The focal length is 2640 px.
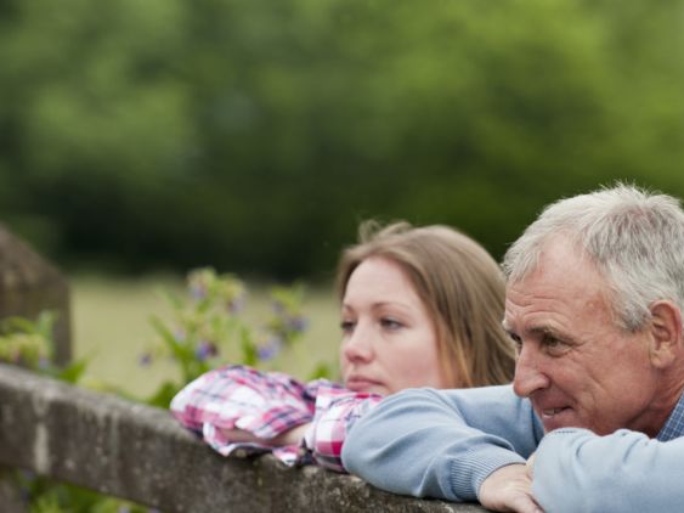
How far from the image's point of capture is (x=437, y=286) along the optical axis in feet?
21.3

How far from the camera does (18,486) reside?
826 cm

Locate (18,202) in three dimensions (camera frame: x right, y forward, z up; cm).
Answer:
(-569, 4648, 95)

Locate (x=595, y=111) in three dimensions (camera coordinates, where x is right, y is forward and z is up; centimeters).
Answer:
(503, 5220, 288)

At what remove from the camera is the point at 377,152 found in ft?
169

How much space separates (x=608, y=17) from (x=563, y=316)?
170 feet

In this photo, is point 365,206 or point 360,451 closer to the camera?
point 360,451

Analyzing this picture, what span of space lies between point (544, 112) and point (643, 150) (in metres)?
2.65

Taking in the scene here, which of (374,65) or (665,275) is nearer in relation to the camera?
(665,275)

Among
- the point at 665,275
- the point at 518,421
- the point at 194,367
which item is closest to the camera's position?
the point at 665,275

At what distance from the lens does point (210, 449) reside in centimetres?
596

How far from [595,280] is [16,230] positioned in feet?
137

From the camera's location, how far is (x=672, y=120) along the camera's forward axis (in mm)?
51527

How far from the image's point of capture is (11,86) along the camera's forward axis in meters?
45.4

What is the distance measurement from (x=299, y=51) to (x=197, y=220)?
4388 millimetres

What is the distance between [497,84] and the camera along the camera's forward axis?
52.7 metres

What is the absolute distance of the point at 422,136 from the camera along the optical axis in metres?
52.4

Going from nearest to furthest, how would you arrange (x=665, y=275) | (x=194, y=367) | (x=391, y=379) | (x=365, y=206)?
1. (x=665, y=275)
2. (x=391, y=379)
3. (x=194, y=367)
4. (x=365, y=206)

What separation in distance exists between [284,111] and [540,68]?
5368 mm

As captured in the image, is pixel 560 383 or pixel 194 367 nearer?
pixel 560 383

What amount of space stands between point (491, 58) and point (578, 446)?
48702mm

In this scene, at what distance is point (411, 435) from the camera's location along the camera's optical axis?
4.66 meters

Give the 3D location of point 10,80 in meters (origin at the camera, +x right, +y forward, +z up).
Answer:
(-5.67, 45.11, 3.00)
